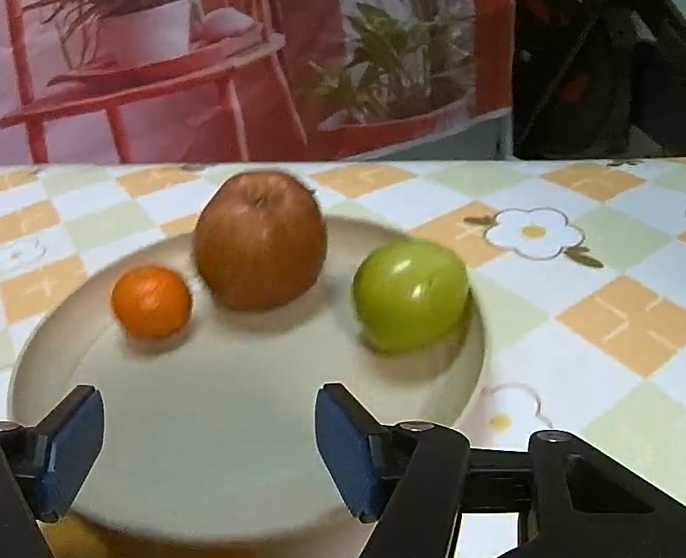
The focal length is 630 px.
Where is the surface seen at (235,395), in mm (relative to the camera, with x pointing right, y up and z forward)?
(-43, -48, 253)

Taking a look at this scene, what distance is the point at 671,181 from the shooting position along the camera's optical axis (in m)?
0.377

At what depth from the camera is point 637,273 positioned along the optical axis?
0.299m

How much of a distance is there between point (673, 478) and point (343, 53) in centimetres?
95.5

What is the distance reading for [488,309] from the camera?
0.291 meters

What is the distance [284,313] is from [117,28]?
28.08 inches

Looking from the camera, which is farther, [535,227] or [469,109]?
[469,109]

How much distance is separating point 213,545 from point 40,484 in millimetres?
93

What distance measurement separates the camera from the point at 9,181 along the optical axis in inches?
19.55

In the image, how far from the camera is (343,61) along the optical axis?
40.81 inches

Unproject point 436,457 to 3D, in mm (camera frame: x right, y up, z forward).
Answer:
(16, -28, 97)

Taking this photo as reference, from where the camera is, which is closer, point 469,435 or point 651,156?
point 469,435

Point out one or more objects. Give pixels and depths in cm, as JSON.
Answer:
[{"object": "green apple", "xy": [409, 293], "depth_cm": 24.3}, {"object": "plate", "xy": [237, 469], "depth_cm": 22.0}, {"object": "tablecloth", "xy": [658, 319], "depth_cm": 26.8}]

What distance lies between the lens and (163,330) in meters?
0.277

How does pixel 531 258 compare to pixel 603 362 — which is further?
pixel 531 258

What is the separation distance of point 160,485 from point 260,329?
9.4 cm

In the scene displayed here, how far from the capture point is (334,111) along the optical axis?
3.517 feet

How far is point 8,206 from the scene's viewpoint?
448mm
